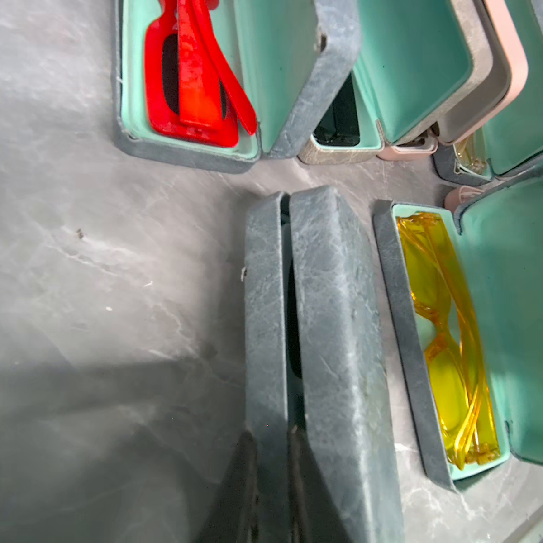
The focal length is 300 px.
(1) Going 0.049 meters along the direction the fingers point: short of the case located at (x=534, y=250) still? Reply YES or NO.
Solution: YES.
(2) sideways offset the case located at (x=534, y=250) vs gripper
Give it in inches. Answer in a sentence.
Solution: The left/right gap between the gripper fingers and the case located at (x=534, y=250) measures 6.3 inches right.
